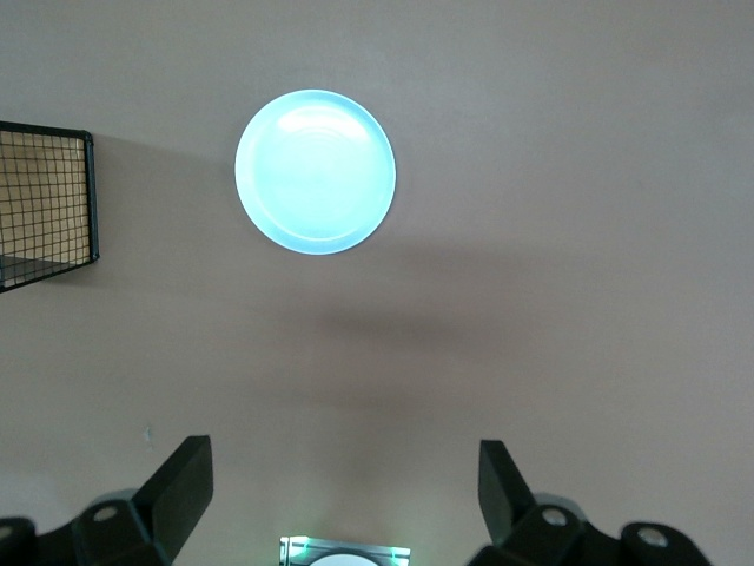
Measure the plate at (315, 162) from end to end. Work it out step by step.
Actual size ≈ 18.7 cm
Endpoints: (315, 90), (315, 254)
Size in the image = 254 − 90 = 164 px
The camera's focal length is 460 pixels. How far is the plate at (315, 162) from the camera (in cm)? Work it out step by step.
Depth = focal length × actual size / size in the image = 460 × 18.7 / 164 = 52.5 cm
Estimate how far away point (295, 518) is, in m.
0.676
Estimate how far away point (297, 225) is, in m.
0.558
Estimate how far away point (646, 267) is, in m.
0.562
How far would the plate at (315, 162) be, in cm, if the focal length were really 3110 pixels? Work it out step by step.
Depth = focal length × actual size / size in the image = 3110 × 18.7 / 164 = 354.6 cm
